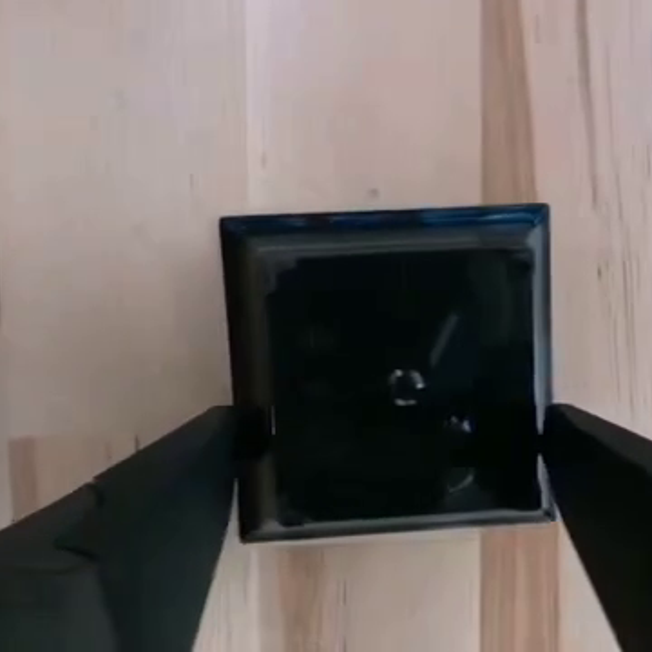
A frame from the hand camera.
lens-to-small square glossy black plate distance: 9.9 centimeters.
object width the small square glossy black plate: 5.5 centimeters.
